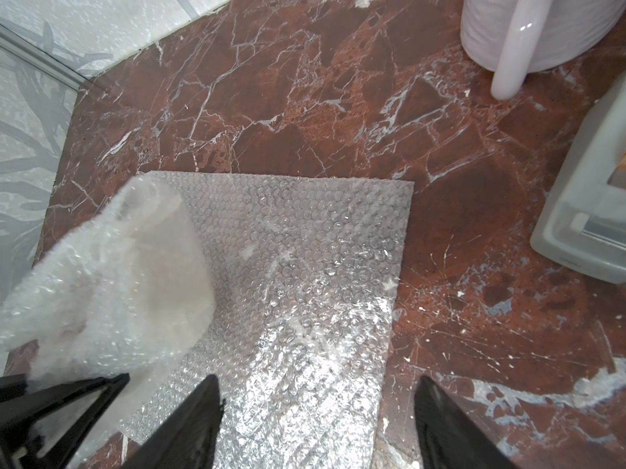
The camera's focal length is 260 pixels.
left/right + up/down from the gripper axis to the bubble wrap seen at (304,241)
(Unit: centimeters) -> 1.3 centimeters left, then 3.5 centimeters down
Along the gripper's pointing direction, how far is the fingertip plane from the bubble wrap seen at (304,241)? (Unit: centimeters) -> 17.2 centimeters
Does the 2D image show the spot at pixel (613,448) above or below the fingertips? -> below
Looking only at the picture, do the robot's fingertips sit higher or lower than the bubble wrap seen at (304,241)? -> lower
